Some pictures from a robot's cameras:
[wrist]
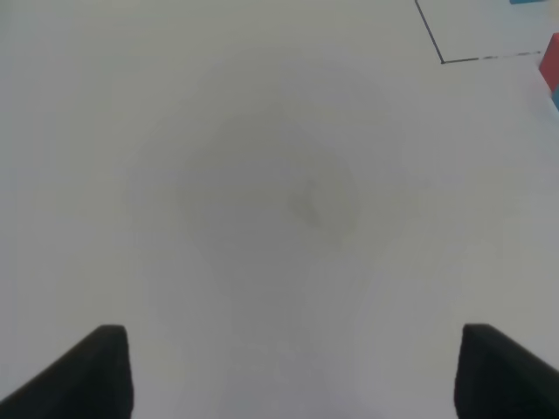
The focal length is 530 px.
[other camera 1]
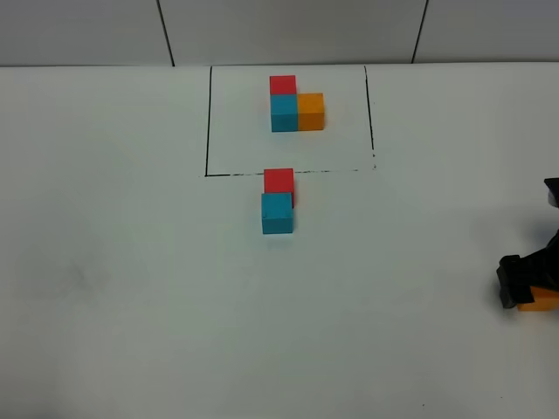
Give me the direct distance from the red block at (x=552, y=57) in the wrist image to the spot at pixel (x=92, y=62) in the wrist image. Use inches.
17.2 inches.
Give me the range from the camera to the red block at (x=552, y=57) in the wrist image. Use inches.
19.2 inches.
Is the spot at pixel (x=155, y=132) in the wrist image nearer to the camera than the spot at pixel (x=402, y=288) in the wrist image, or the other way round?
The spot at pixel (x=402, y=288) in the wrist image.
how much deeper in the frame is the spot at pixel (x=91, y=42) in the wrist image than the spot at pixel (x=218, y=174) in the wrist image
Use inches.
4.2 inches.
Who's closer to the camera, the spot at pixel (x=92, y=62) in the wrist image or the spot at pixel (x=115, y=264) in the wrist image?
The spot at pixel (x=115, y=264) in the wrist image.
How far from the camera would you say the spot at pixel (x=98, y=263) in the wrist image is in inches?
15.8 inches.
